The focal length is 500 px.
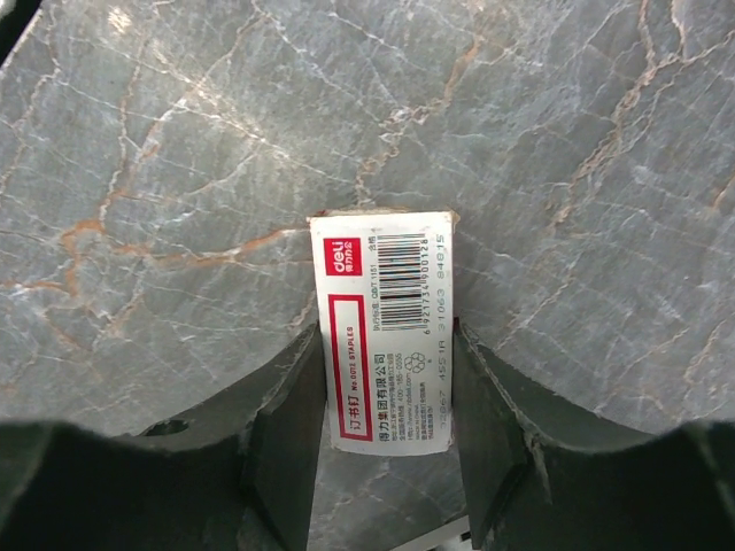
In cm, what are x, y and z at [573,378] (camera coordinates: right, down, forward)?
(6.6, 3.3, 15.6)

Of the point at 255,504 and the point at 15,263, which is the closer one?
the point at 255,504

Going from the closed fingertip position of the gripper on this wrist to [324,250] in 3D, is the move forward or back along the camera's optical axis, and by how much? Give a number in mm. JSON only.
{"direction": "back", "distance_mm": 23}

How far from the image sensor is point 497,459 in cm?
7.5

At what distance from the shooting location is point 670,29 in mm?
127

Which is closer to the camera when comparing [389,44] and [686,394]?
[389,44]

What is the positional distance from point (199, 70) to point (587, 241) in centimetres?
11.9

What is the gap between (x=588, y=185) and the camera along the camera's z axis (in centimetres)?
13.9

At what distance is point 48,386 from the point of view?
0.16 meters

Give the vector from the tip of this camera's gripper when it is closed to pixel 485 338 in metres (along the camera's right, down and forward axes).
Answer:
(0.030, 0.002, 0.004)

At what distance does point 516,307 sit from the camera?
15.0 centimetres

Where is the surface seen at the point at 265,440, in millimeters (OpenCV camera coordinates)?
(-14, 24, 71)

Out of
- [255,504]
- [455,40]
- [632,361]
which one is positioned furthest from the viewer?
[632,361]

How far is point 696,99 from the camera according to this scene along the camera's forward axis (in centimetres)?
13.1

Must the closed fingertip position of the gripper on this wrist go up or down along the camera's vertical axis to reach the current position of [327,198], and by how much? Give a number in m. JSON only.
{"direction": "up", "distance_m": 0.040}

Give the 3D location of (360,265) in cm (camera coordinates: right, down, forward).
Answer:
(-0.2, -0.2, 12.6)

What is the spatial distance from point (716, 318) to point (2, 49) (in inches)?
8.61

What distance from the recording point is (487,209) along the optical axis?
0.14 meters

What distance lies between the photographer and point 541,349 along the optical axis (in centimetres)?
15.3

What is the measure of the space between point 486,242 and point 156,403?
0.12 m

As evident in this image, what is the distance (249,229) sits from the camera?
0.15 meters

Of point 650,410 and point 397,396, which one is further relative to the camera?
point 650,410

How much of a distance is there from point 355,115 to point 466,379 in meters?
0.08

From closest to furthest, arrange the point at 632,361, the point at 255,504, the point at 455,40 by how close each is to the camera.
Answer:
the point at 255,504 < the point at 455,40 < the point at 632,361

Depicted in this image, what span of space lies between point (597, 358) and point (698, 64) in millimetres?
89

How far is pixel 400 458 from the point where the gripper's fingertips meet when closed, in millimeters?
48

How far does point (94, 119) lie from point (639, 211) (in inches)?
6.16
